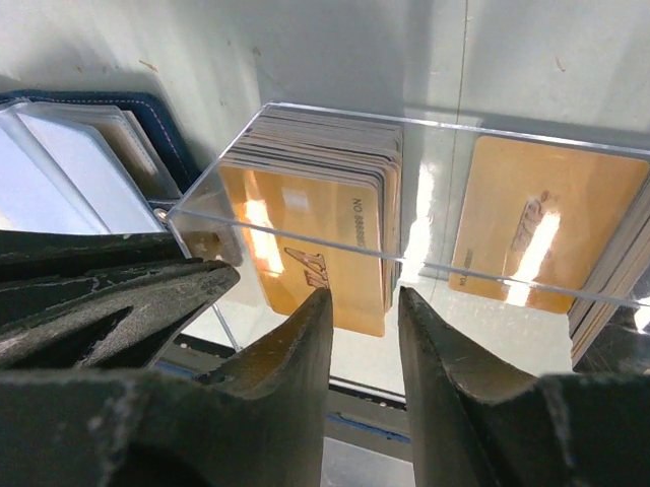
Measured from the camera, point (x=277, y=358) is 87 millimetres away.
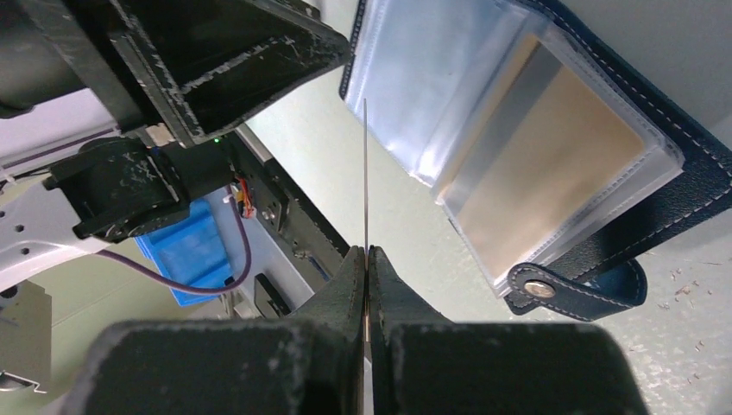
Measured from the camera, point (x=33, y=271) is 303 millimetres away.
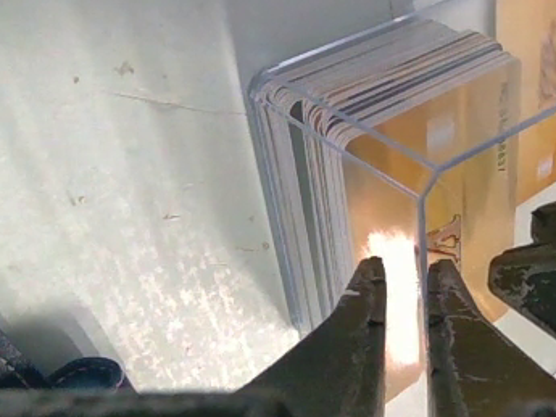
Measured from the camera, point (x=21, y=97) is 142 millimetres away.
